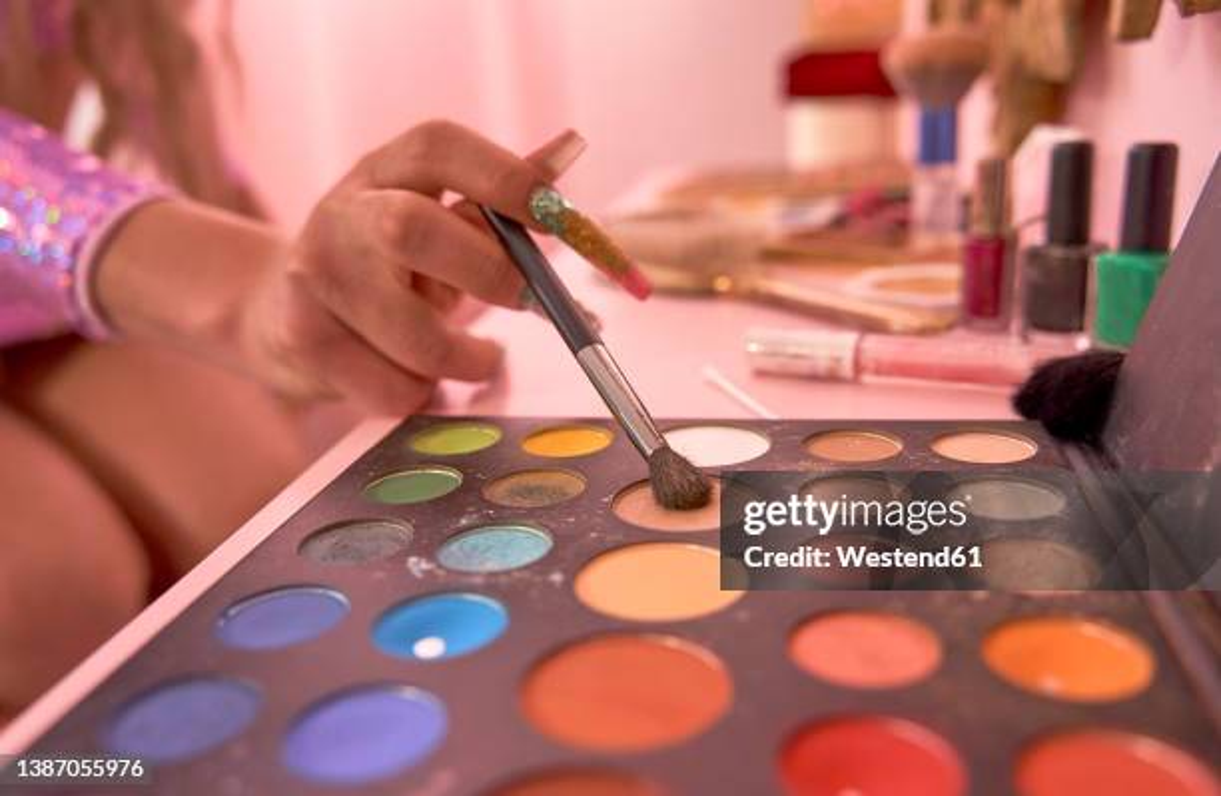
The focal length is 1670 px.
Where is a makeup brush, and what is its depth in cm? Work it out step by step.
Location: (603, 370)
Opposite edges: (491, 210), (695, 505)
Apparent span = √((695 − 491)² + (505 − 210)²) = 359 px
True span ≈ 10.4 cm
Distance = focal length × true span / apparent span = 1670 × 10.4 / 359 = 48.4 cm
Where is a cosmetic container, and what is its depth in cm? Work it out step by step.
Location: (898, 354)
Opposite edges: (747, 354), (1074, 350)
Apparent span = √((1074 − 747)² + (354 − 350)²) = 327 px
True span ≈ 11.0 cm
Distance = focal length × true span / apparent span = 1670 × 11.0 / 327 = 56.2 cm
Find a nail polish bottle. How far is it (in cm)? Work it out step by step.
Location: (1136, 246)
Opposite edges: (1112, 346), (1162, 144)
Apparent span = √((1162 − 1112)² + (346 − 144)²) = 208 px
True span ≈ 6.5 cm
Distance = focal length × true span / apparent span = 1670 × 6.5 / 208 = 52.2 cm
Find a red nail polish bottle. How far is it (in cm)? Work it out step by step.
Location: (988, 252)
Opposite edges: (984, 328), (992, 158)
Apparent span = √((992 − 984)² + (328 − 158)²) = 170 px
True span ≈ 6.2 cm
Distance = focal length × true span / apparent span = 1670 × 6.2 / 170 = 60.9 cm
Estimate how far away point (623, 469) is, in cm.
48.1
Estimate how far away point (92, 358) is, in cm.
74.4
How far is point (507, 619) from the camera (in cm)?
40.6
